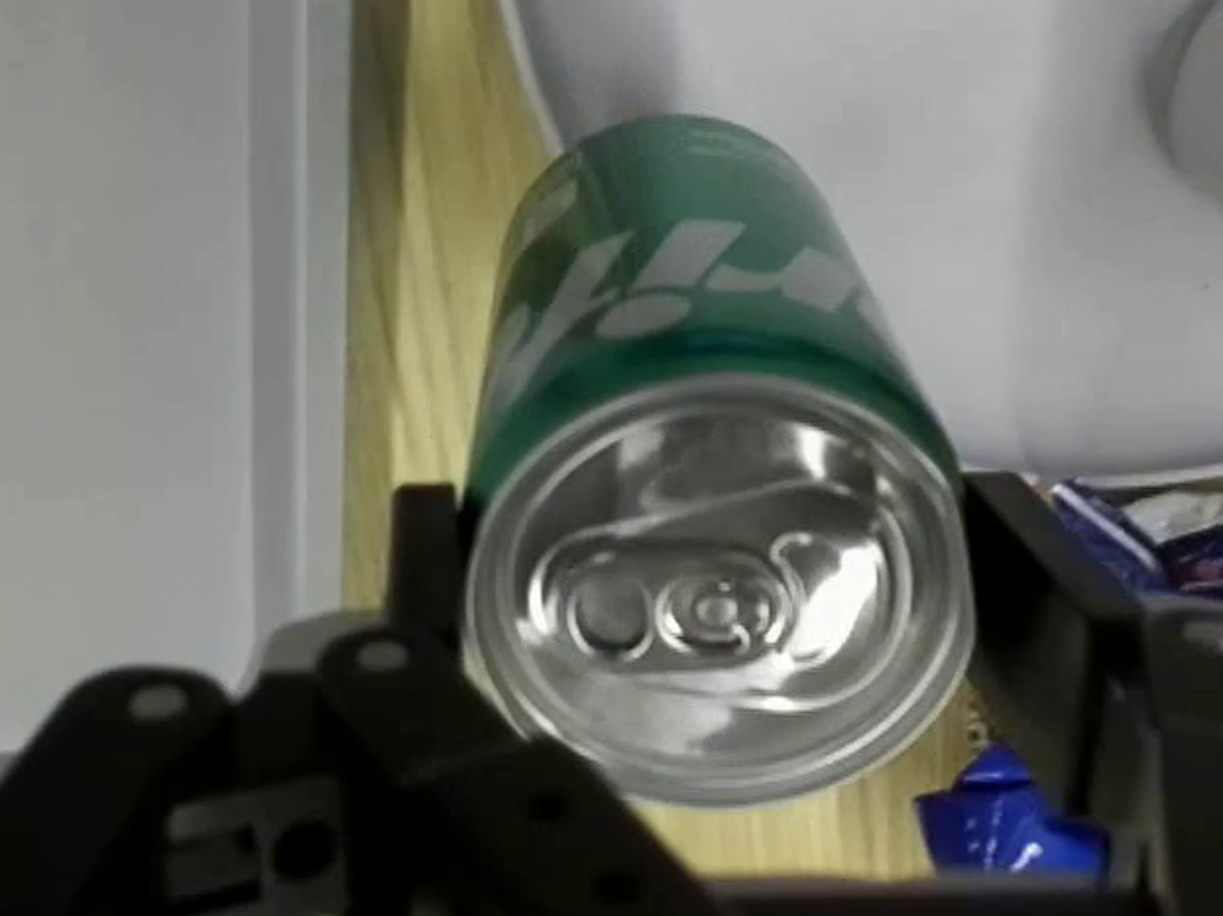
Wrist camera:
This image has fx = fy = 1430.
**Give me the width of the can at pixel (716, 622), please.**
5.0 centimeters, roughly.

